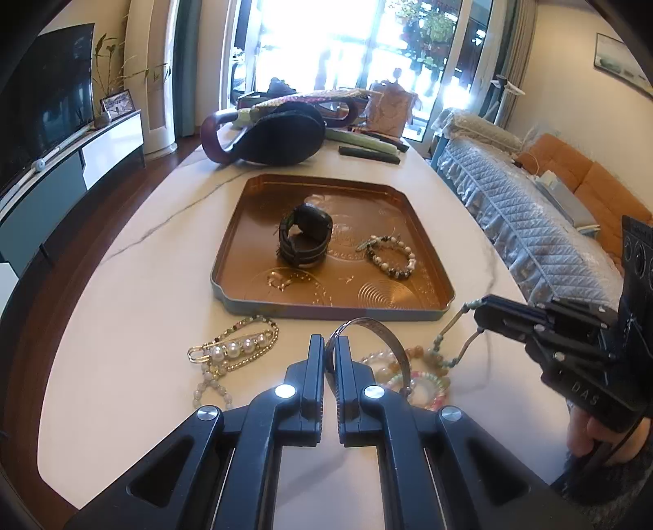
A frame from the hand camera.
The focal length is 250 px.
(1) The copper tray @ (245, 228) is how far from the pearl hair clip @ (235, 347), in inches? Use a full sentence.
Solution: Between the pearl hair clip @ (235, 347) and the copper tray @ (245, 228), the distance is 6.5 in.
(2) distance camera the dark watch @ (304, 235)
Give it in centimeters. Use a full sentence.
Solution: The range from the camera to the dark watch @ (304, 235) is 30.0 cm.
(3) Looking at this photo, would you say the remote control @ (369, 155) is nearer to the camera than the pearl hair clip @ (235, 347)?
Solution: no
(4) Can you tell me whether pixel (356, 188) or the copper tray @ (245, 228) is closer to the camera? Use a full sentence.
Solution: Looking at pixel (356, 188) and the copper tray @ (245, 228), what sits nearer the lens is the copper tray @ (245, 228).
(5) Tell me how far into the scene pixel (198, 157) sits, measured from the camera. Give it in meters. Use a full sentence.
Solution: In camera coordinates, pixel (198, 157) has a depth of 0.432 m.
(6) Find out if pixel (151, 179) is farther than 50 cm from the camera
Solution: yes
